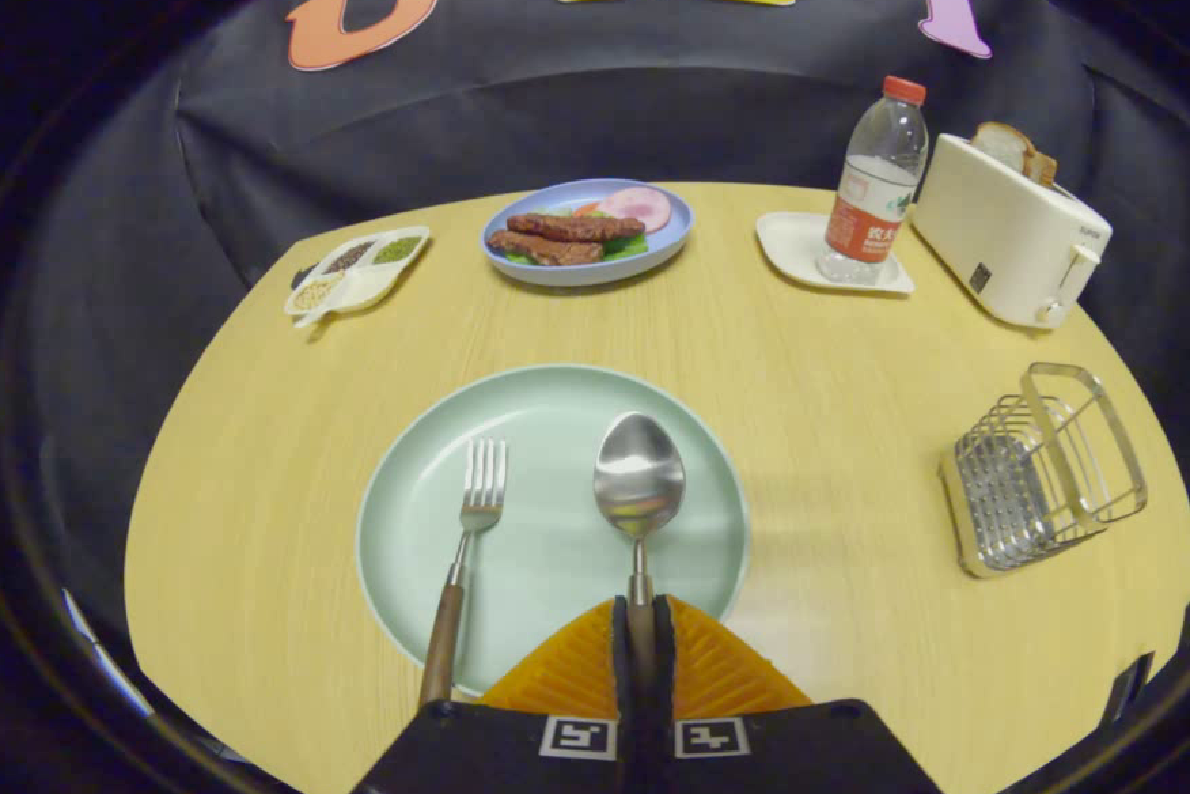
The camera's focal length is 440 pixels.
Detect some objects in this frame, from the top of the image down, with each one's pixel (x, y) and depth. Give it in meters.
- plastic water bottle: [886, 157]; 0.234 m
- brown grilled meat: [564, 229]; 0.360 m
- white divided sauce dish: [792, 242]; 0.407 m
- blue oval plate: [667, 242]; 0.396 m
- brown grilled meat: [544, 250]; 0.350 m
- white divided sauce dish: [366, 283]; 0.365 m
- fork with wooden handle: [485, 477]; 0.241 m
- light green plate: [552, 556]; 0.215 m

